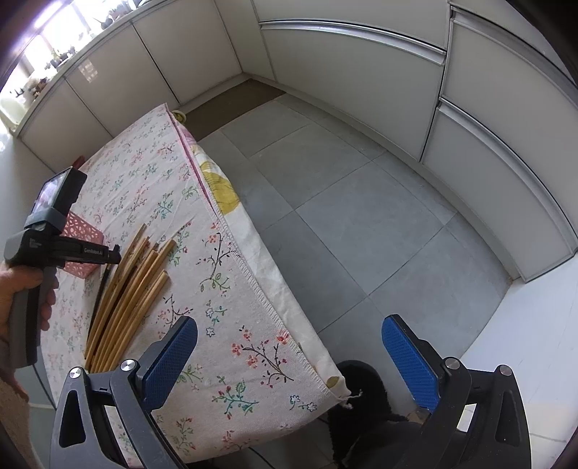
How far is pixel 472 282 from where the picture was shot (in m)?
0.43

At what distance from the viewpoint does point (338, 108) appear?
621 mm

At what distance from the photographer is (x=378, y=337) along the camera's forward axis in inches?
17.29

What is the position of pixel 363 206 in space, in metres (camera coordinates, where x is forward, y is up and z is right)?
(0.562, 0.126, 0.195)

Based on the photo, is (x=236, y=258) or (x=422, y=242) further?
(x=422, y=242)

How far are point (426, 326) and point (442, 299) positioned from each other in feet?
0.25

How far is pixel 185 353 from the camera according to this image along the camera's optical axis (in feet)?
0.29

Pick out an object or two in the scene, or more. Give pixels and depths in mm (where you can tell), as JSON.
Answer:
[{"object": "grey tiled floor", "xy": [361, 217], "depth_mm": 552}, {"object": "black chopstick", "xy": [101, 289], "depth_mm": 243}, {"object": "basket", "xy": [85, 235]}]

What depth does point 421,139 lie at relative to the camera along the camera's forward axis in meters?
0.42

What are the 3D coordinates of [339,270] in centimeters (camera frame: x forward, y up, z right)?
(51.3, -3.8, 11.5)

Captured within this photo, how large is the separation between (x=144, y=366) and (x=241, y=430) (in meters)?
0.14

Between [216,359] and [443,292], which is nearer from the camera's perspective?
[216,359]

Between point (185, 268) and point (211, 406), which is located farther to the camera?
point (185, 268)

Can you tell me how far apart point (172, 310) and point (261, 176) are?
1.822 ft

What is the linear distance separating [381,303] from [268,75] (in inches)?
41.36

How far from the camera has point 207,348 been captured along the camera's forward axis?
0.18 meters

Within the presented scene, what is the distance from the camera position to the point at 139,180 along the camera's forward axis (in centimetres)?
32.1

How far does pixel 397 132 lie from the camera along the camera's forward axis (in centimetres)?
48.1
